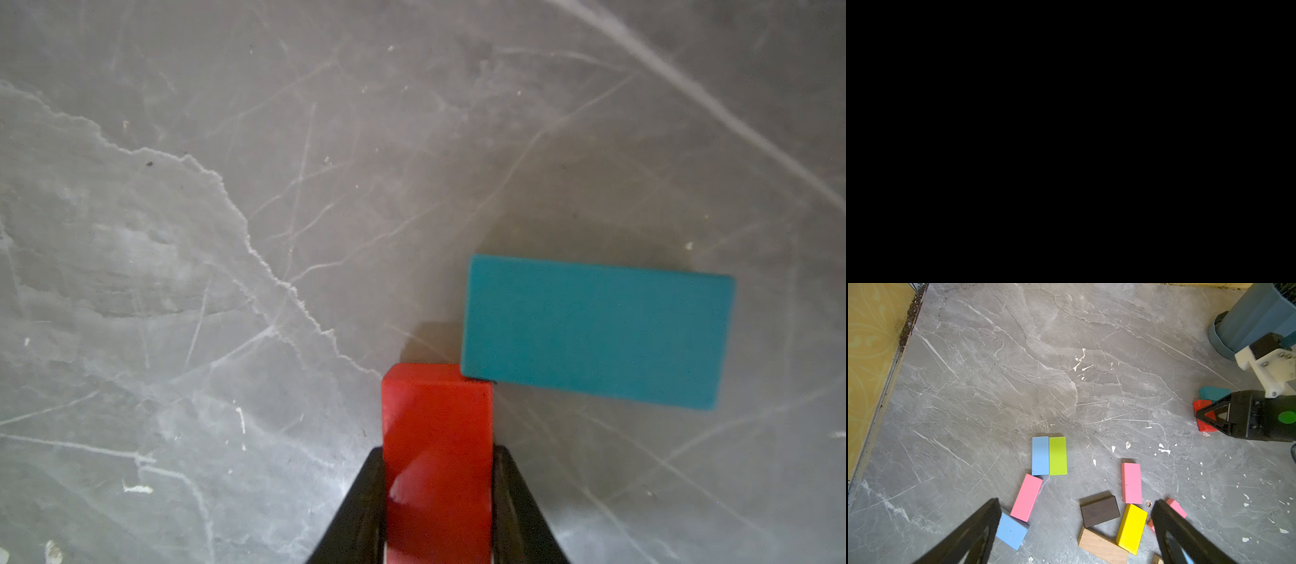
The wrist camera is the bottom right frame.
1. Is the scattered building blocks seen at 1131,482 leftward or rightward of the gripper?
Right
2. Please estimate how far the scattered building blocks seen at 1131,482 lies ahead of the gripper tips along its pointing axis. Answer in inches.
5.1 inches
